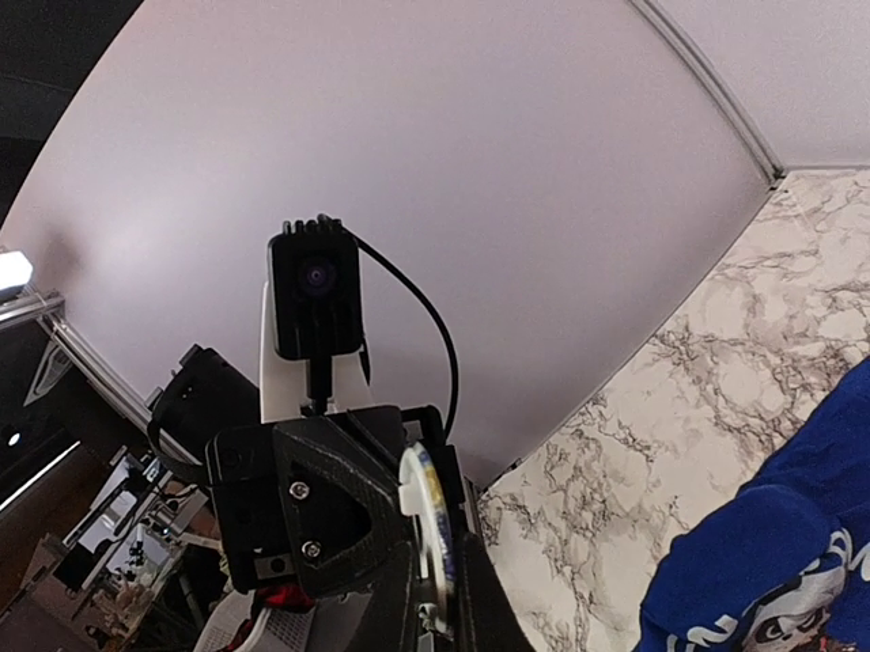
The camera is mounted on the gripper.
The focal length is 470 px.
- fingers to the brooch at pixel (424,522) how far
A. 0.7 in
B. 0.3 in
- A. 0.7 in
